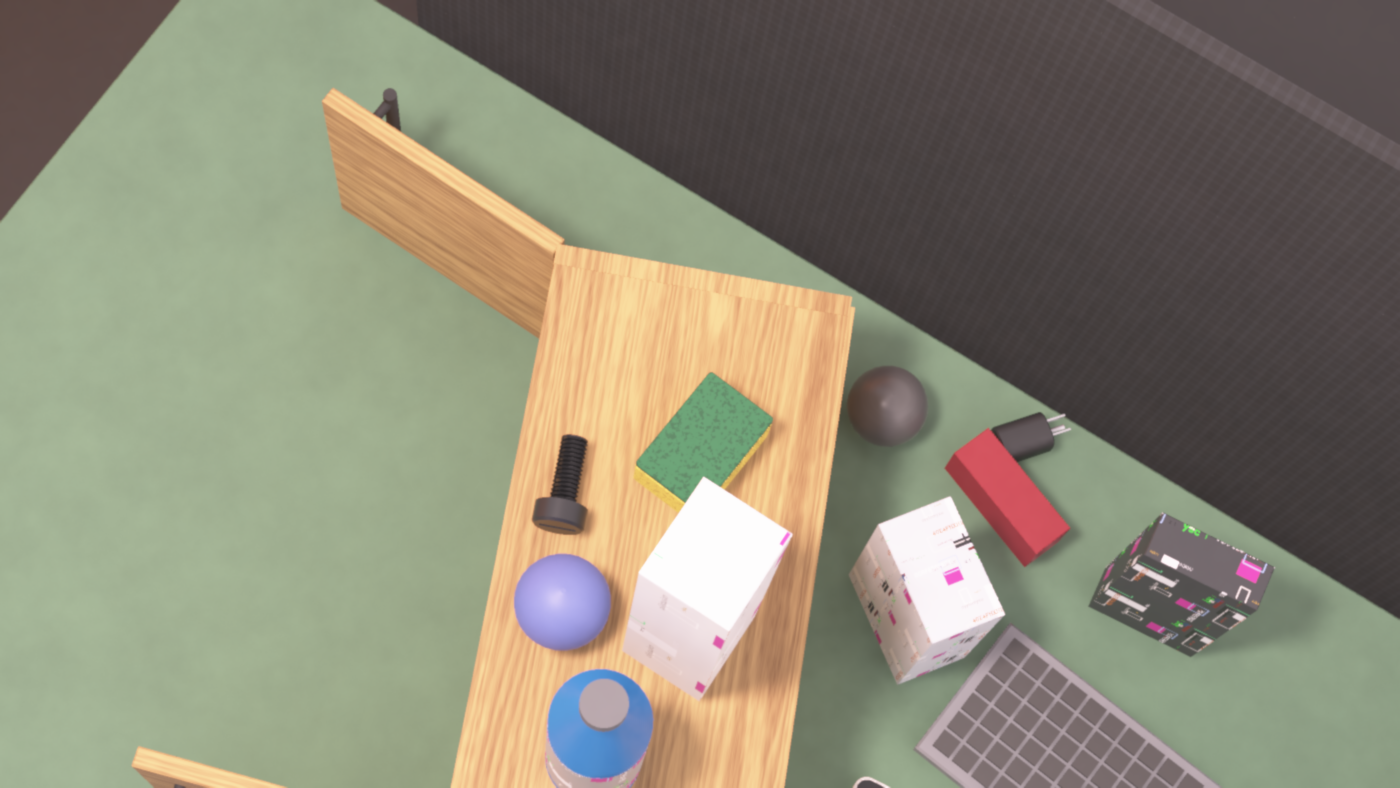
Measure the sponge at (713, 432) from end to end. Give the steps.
Real span ≈ 9.4 cm
Edge pixels: (661, 498), (743, 396)
Span in pixels = √((743 − 661)² + (498 − 396)²) = 131 px
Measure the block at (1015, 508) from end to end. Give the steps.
Real span ≈ 10.6 cm
Edge pixels: (964, 445), (1047, 548)
Span in pixels = √((1047 − 964)² + (548 − 445)²) = 132 px
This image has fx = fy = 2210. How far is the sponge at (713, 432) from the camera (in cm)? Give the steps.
Distance from the camera = focal length × real span ÷ span in pixels = 2210 × 9.4 ÷ 131 = 158.6 cm
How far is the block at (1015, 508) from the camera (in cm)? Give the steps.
Distance from the camera = focal length × real span ÷ span in pixels = 2210 × 10.6 ÷ 132 = 177.5 cm
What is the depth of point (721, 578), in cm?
133.2
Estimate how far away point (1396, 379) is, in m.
2.000
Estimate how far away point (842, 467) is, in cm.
182.0
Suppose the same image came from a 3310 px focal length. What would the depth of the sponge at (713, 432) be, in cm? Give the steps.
Distance from the camera = focal length × real span ÷ span in pixels = 3310 × 9.4 ÷ 131 = 237.5 cm
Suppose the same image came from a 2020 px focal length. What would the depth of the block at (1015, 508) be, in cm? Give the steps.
Distance from the camera = focal length × real span ÷ span in pixels = 2020 × 10.6 ÷ 132 = 162.2 cm
